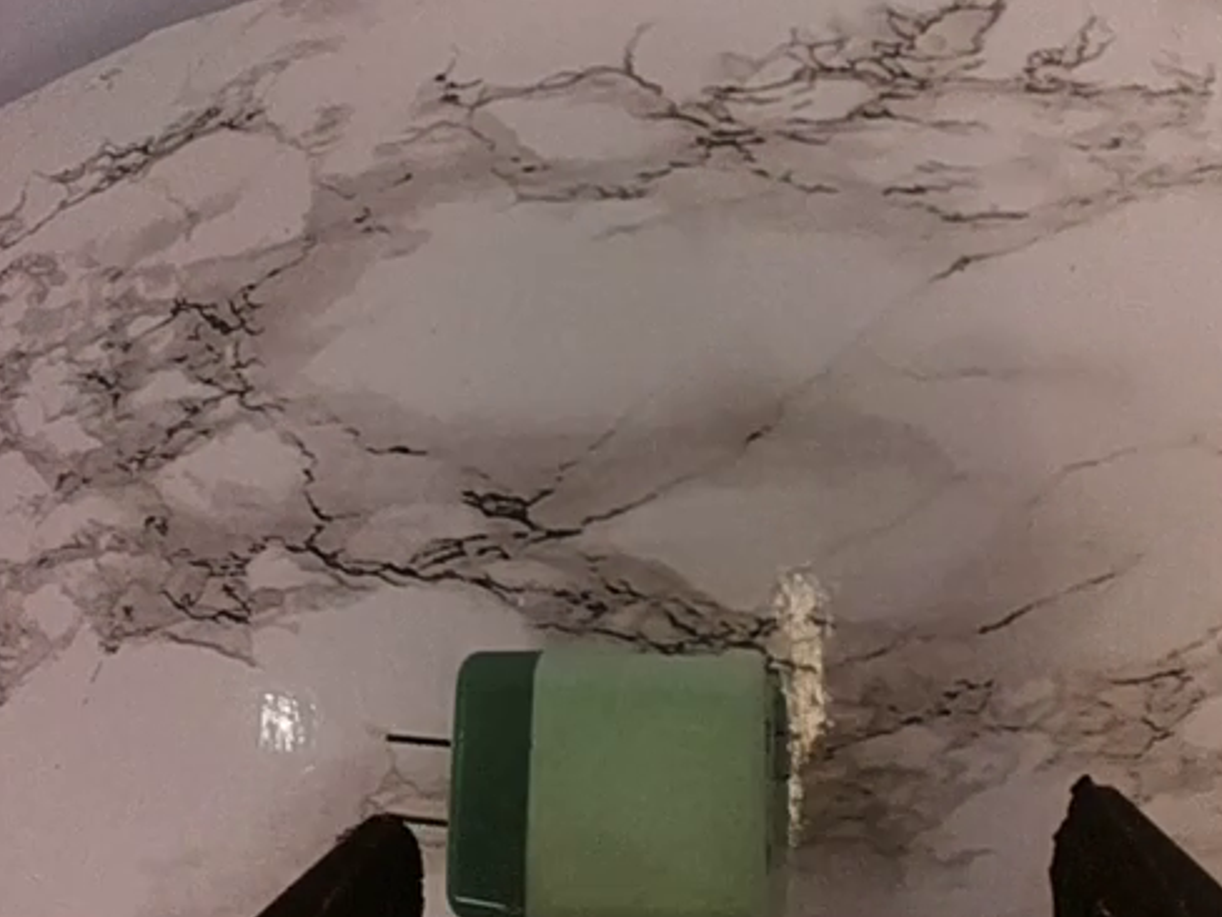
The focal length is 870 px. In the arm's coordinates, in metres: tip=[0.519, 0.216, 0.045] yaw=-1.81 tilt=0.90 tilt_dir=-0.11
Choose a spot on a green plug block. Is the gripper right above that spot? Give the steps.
Green plug block: pixel (617, 772)
Spot straight below the gripper: (738, 859)
Offset right in the picture ~ -0.016 m
Offset up in the picture ~ 0.012 m
Picture right, in the arm's axes = (cos(yaw), sin(yaw)) = (cos(-1.81), sin(-1.81)) = (-0.237, -0.972)
Picture up, in the arm's axes = (-sin(yaw), cos(yaw)) = (0.972, -0.237)
Move = offset right * picture right + offset up * picture up = -0.016 * (-0.237, -0.972) + 0.012 * (0.972, -0.237) = (0.015, 0.013) m
Goal = tip + move = (0.519, 0.216) + (0.015, 0.013) = (0.534, 0.229) m
Length of the move = sqrt(0.015**2 + 0.013**2) = 0.01985 m
Lined up (within 0.02 m)? 0.01985 < 0.02, so yes
